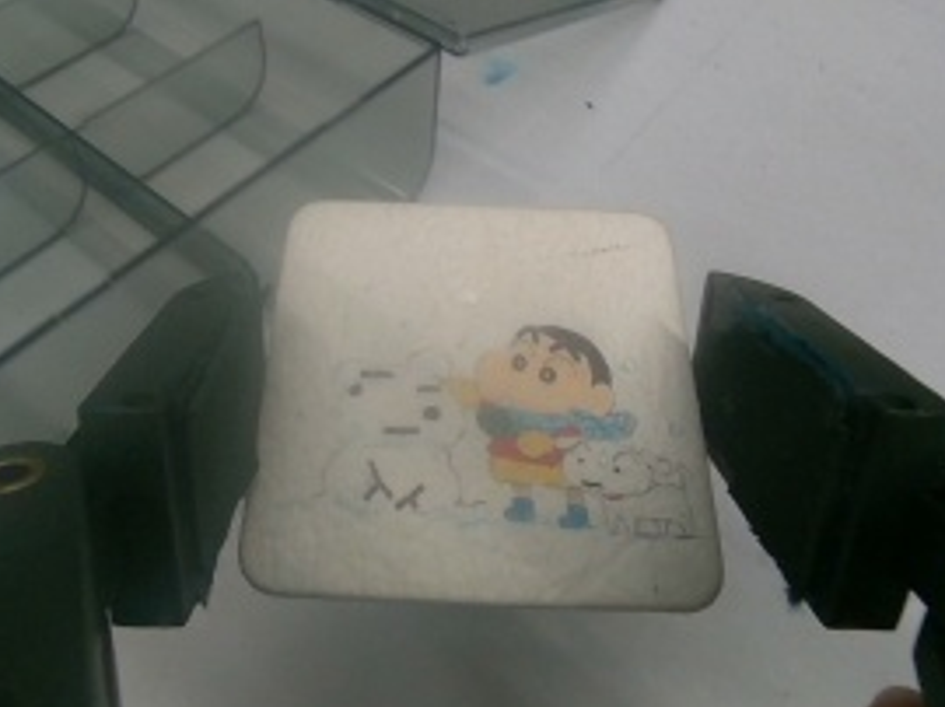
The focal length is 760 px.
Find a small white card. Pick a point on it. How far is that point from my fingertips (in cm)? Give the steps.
Where the fingertips would meet: pixel (478, 348), depth ≈ 11.2 cm
Small white card: pixel (484, 474), depth ≈ 8.4 cm
Ahead = object depth − fingertip depth = 8.4 − 11.2 = -2.8 cm
Right of the fingertips ≈ -0.2 cm
Down from the fingertips ≈ 1.2 cm
Distance = √(ahead² + right² + down²) = √((-2.8)² + (-0.2)² + 1.2²) = 3.1 cm
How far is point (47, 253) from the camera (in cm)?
18.5
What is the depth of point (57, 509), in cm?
6.0
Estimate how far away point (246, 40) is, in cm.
22.0
